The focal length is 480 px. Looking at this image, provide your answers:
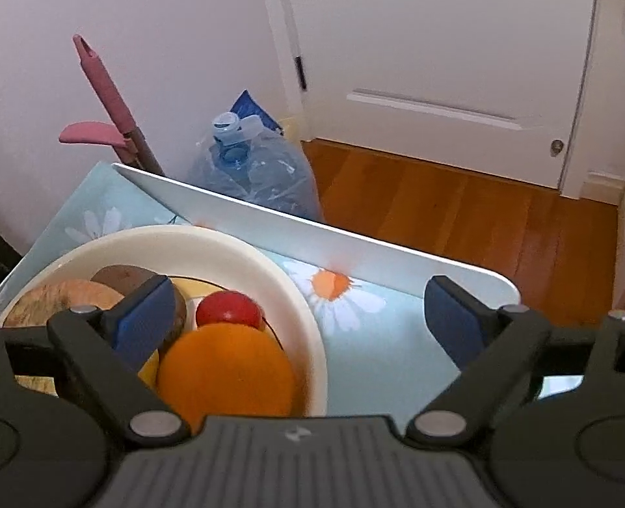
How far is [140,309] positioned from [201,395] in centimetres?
9.4

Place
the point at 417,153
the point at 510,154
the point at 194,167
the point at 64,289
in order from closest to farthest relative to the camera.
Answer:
the point at 64,289 → the point at 194,167 → the point at 510,154 → the point at 417,153

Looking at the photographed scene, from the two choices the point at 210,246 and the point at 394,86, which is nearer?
the point at 210,246

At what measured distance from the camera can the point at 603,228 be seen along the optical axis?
3.726ft

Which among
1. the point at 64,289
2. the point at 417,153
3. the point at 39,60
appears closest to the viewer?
the point at 64,289

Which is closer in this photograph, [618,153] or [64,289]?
[64,289]

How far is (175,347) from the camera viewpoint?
0.673 feet

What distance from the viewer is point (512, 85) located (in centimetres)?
103.8

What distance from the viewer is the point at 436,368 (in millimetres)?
237

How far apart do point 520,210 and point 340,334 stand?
3.691 ft

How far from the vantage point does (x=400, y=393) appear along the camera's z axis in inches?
9.19

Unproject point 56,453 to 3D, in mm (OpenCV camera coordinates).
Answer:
(-31, 26, 51)

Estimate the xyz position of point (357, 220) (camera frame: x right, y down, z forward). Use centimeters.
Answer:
(12.2, -8.9, 131.3)

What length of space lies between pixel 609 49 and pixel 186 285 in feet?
3.33

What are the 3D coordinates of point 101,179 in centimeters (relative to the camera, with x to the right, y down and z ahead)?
(-14.0, -4.6, 29.7)

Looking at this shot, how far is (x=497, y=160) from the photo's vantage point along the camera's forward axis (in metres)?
1.24

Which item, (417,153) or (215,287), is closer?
(215,287)

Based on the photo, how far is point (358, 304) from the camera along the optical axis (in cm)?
26.4

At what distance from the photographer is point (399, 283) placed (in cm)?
25.9

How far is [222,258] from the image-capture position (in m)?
0.27

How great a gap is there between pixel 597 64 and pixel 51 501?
1150mm

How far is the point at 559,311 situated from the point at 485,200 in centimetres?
38.1

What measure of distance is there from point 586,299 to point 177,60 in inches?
43.49
